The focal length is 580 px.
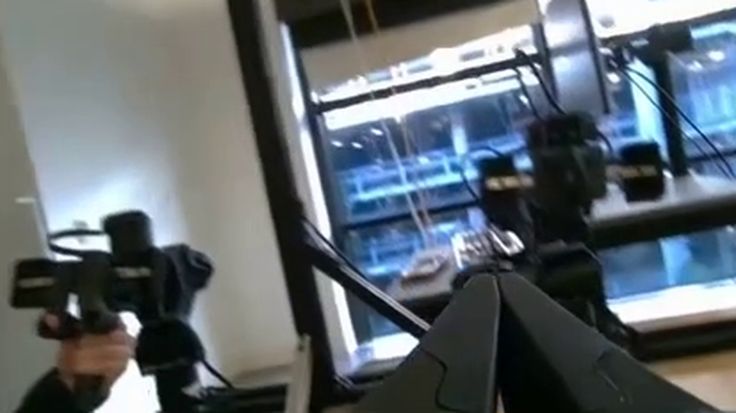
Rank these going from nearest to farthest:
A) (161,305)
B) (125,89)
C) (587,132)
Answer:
1. (587,132)
2. (161,305)
3. (125,89)

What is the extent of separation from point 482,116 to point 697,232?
266.3 centimetres

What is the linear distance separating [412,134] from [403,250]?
757 mm

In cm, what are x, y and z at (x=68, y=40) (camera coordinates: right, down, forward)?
(-145.6, -82.2, 302.8)

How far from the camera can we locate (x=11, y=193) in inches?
107.41

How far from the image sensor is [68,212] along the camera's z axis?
2886mm

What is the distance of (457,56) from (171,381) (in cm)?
306.2

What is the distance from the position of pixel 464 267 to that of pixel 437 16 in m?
2.75

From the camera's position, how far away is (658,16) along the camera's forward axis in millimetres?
3326

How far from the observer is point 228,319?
3.53 m

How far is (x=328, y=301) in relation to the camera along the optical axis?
85.4cm

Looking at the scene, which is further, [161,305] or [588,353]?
[161,305]

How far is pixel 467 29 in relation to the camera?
139.91 inches

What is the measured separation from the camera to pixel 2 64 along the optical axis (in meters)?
2.70

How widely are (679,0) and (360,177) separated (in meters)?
2.28

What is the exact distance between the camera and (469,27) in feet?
11.64

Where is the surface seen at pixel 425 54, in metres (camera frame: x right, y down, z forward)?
(0.371, -0.967, 3.633)

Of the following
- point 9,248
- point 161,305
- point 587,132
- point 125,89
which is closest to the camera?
point 587,132

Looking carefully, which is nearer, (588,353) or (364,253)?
(588,353)

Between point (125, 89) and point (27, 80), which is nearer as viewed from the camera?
point (27, 80)

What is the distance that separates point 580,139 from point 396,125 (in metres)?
3.16

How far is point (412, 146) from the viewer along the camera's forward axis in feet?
12.24

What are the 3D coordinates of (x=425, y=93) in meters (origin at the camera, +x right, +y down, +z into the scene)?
(0.375, -0.724, 3.667)
